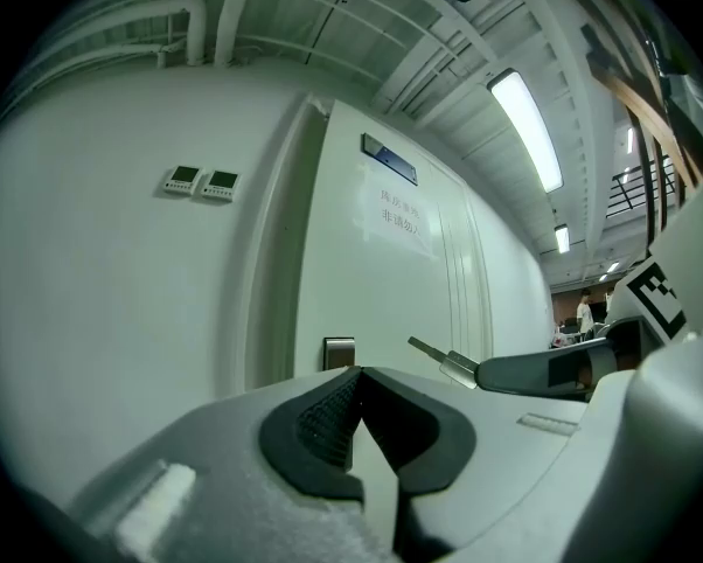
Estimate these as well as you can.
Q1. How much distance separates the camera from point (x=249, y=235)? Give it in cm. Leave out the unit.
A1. 36.0

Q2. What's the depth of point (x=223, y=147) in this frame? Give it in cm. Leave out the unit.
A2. 36.1

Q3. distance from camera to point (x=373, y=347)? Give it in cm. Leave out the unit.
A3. 39.1

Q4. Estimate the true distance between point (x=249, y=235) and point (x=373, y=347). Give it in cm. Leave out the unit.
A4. 38.1

